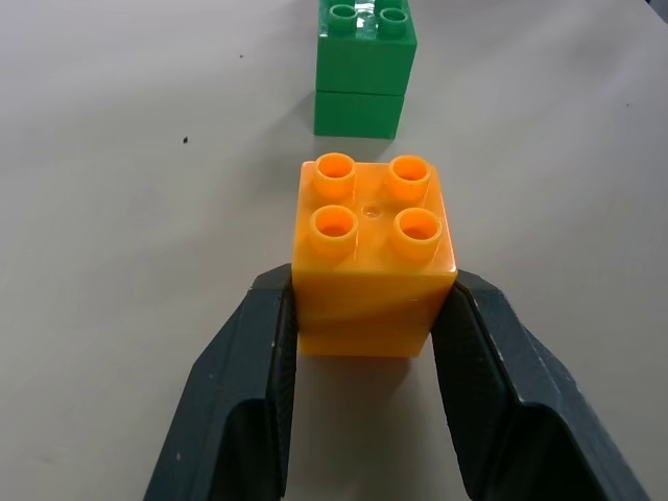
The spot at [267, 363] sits sixty-four millimetres from the camera.
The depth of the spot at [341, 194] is ninety-two millimetres.
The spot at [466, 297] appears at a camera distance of eighty millimetres.
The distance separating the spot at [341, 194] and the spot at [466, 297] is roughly thirty-four millimetres.
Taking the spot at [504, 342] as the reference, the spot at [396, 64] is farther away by seventy-five millimetres.
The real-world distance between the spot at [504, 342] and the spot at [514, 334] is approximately three millimetres.
